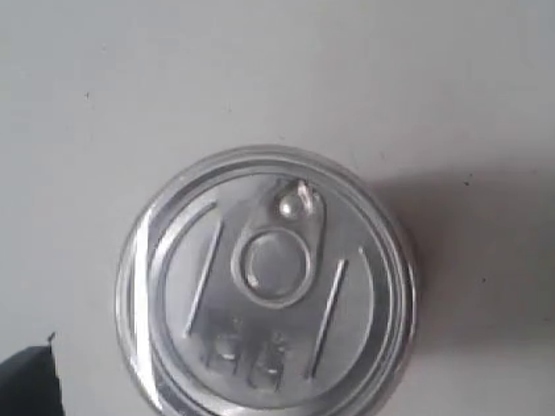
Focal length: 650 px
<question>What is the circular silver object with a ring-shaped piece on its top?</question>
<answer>A can with a pull tab</answer>
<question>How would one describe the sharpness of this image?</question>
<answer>Somewhat soft and blurry</answer>
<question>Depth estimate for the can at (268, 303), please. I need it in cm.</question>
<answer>15.6 cm</answer>
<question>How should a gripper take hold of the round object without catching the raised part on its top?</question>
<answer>It should grasp the object by its outer sides and keep clear of the tab.</answer>
